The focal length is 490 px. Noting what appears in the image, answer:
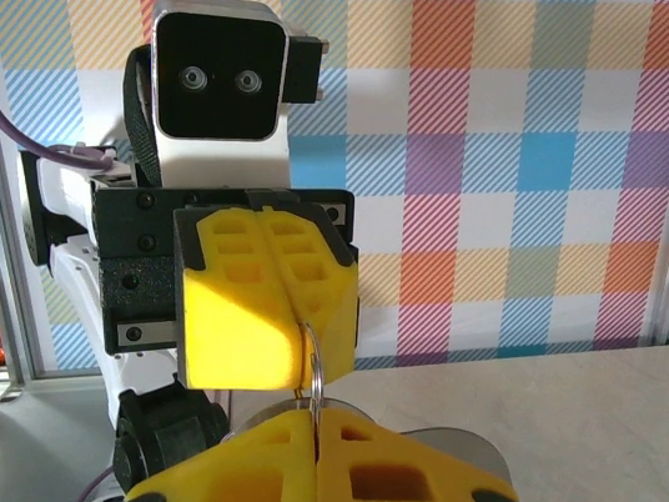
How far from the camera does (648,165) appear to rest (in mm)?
781

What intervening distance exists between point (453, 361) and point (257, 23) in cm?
74.9

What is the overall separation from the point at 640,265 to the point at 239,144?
0.852 meters

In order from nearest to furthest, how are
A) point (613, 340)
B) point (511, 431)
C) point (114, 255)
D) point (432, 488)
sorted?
point (432, 488)
point (114, 255)
point (511, 431)
point (613, 340)

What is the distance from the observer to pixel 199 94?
0.163m

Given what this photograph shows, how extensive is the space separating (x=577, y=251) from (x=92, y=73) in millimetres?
757

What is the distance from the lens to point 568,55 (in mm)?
707

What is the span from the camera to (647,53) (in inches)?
28.64

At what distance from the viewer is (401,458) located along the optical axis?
7.2 centimetres

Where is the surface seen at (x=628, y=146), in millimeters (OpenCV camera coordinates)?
(446, -158, 765)

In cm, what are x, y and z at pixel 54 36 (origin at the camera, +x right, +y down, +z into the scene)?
(-34.6, -26.4, 58.5)

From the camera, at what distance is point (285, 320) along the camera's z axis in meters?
0.112

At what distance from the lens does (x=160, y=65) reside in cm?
15.4

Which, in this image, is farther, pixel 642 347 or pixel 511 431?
pixel 642 347

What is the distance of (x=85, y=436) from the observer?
570mm

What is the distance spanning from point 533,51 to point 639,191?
0.952ft

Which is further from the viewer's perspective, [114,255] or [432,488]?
[114,255]
